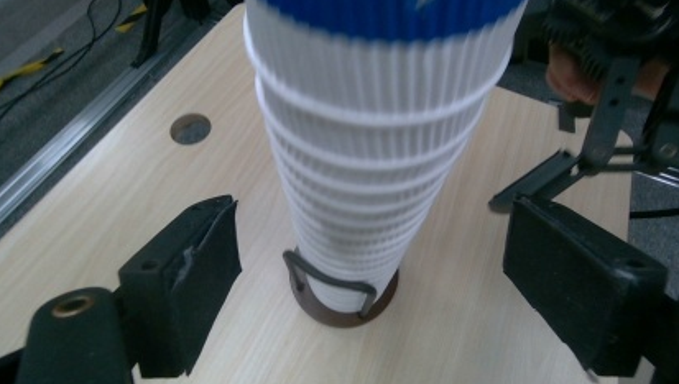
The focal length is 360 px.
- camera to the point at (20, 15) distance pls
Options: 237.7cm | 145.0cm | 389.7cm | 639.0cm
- 145.0cm
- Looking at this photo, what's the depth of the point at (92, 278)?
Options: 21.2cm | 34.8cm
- 34.8cm
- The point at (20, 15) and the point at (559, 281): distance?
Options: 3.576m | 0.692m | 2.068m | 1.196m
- 2.068m
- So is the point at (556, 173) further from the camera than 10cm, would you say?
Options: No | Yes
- Yes
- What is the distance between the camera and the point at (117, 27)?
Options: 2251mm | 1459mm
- 1459mm
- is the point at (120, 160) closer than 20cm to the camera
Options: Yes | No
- No
